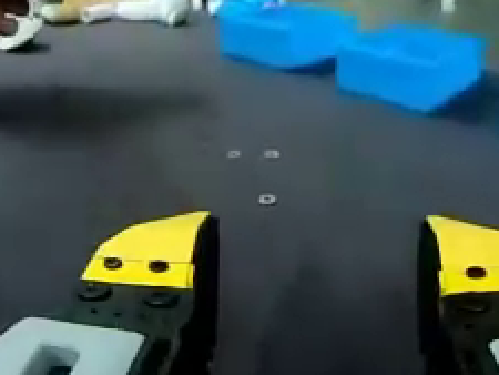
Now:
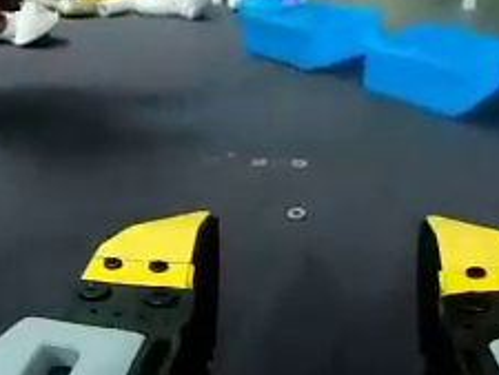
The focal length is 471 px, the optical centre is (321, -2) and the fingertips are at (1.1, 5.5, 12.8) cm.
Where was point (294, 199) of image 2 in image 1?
[269, 189]
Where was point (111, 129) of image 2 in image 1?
[99, 132]
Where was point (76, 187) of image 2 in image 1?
[66, 188]
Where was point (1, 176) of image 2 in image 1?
out of view
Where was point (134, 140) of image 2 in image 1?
[122, 143]
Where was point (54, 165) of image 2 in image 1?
[44, 167]
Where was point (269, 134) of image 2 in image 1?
[251, 133]
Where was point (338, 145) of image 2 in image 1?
[317, 143]
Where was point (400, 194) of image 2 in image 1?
[377, 189]
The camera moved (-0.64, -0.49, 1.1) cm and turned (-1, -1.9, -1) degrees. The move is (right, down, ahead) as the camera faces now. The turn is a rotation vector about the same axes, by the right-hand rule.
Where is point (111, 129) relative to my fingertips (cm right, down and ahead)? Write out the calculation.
Same point in image 1: (99, 132)
Lens distortion: large, but it mostly cancels out here
Corrected for the turn = (99, 132) rotated by (1, 1.9, 1) degrees = (117, 118)
Disparity in y = 118 - 129 = -11 px
Pixels from centre = 118 - (-2) = 120 px
Depth = (focal length * move down - pixels from centre * move ahead) / disparity = (471 * (-0.49) - 120 * 1.1) / (-11) = (-230.79 - 132) / (-11) = -362.79 / (-11) = 33.0 cm
Right of the camera ≈ -16.3 cm
Down from the camera ≈ 10.2 cm
From the fingertips = (right, down, depth) - fingertips = (-16.3, 10.2, 33.0) - (1.1, 5.5, 12.8) = (-17.4, 4.7, 20.2) cm
Would closing now pinch that exact spot? no
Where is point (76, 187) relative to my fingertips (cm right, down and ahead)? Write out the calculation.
Same point in image 1: (66, 188)
Lens distortion: too large to triangulate
Depth by eye ≈ 23.9 cm
Right of the camera ≈ -14.8 cm
Down from the camera ≈ 11.4 cm
From the fingertips = (right, down, depth) - fingertips = (-14.8, 11.4, 23.9) - (1.1, 5.5, 12.8) = (-15.9, 5.9, 11.1) cm
Would closing now pinch that exact spot? no
